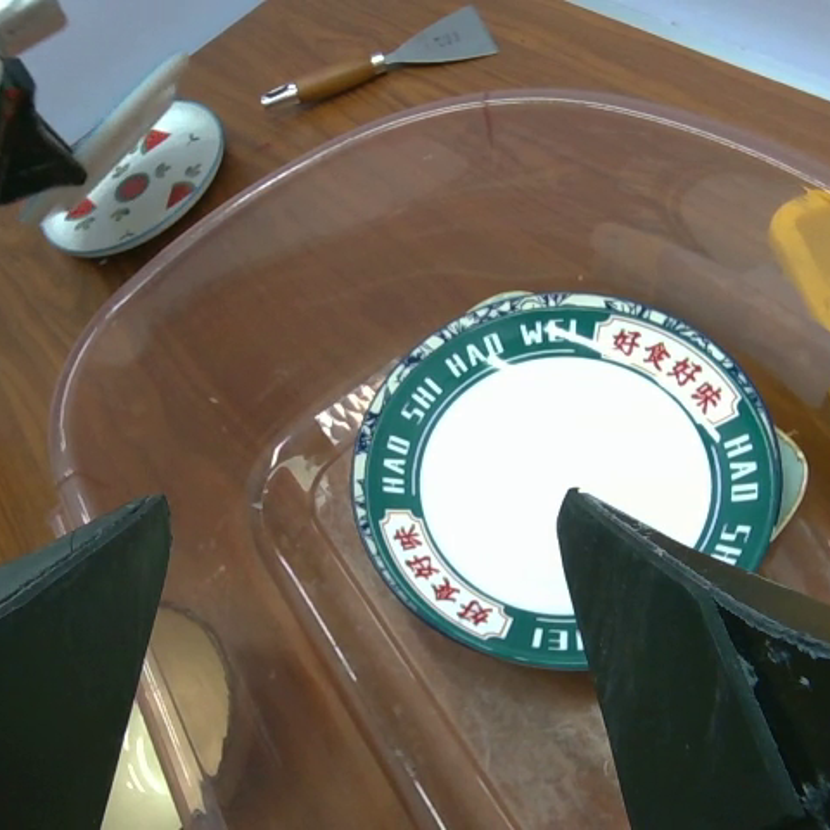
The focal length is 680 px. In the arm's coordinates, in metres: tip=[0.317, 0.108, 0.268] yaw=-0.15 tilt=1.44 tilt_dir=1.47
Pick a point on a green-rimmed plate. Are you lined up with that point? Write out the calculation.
Green-rimmed plate: pixel (540, 396)
Going straight down, the gripper lands at: (511, 702)
Offset right in the image ≈ 0.038 m
Offset up in the image ≈ 0.150 m
Image right, in the arm's axes = (cos(yaw), sin(yaw)) = (cos(-0.15), sin(-0.15)) = (0.989, -0.149)
Image up, in the arm's axes = (-sin(yaw), cos(yaw)) = (0.149, 0.989)
Move = offset right * image right + offset up * image up = 0.038 * (0.989, -0.149) + 0.150 * (0.149, 0.989) = (0.060, 0.143) m
Target = tip + move = (0.317, 0.108) + (0.060, 0.143) = (0.377, 0.251) m
Length of the move = sqrt(0.060^2 + 0.143^2) = 0.155 m
Lined up (within 0.02 m)? 0.155 >= 0.02, so no
